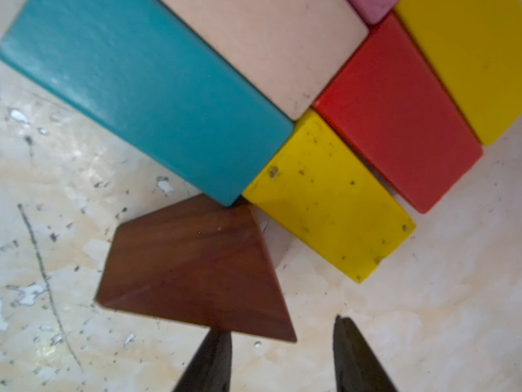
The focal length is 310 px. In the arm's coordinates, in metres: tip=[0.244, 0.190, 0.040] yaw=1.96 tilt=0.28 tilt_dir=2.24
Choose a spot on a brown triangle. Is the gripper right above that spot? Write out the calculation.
Brown triangle: pixel (193, 272)
Going straight down, the gripper lands at: (282, 337)
Gap right in the image ≈ -0.023 m
Gap up in the image ≈ 0.029 m
Image right, in the arm's axes = (cos(yaw), sin(yaw)) = (cos(1.96), sin(1.96)) = (-0.379, 0.925)
Image up, in the arm's axes = (-sin(yaw), cos(yaw)) = (-0.925, -0.379)
Move = gap right · image right + gap up · image up = -0.023 · (-0.379, 0.925) + 0.029 · (-0.925, -0.379) = (-0.018, -0.032) m
Target = tip + move = (0.244, 0.190) + (-0.018, -0.032) = (0.226, 0.158) m
Length of the move = √((-0.018)² + (-0.032)²) = 0.037 m
Lined up (within 0.02 m)? 0.037 ≥ 0.02, so no
